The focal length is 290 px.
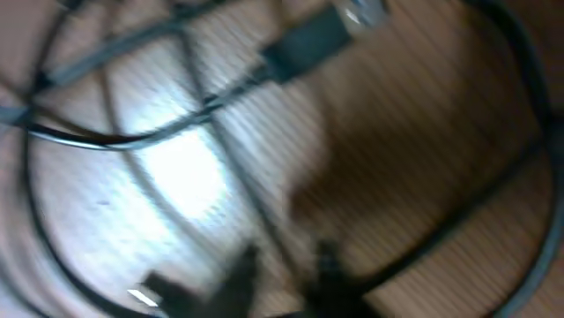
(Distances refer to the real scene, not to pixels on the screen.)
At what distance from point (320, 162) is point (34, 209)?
13.1 centimetres

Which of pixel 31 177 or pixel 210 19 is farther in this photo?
pixel 31 177

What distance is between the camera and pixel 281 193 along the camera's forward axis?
112 mm

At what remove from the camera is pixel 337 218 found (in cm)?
11.2

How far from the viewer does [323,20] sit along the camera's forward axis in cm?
9.1

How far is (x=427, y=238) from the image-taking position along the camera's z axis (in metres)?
0.110

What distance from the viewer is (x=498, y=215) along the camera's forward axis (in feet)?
0.341

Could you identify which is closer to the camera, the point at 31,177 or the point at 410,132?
the point at 410,132

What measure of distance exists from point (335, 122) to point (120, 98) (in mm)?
81

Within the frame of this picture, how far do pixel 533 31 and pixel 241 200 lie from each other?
112 mm

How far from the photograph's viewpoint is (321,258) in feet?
0.388

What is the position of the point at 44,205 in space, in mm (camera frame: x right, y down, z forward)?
(-106, 21, 128)

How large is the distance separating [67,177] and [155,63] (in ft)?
0.215

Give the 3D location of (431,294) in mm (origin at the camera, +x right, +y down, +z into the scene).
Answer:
(63, 56, 117)

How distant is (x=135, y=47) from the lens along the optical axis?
102 millimetres

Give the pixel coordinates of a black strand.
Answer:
[243, 178]

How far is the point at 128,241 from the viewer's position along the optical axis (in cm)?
12.8
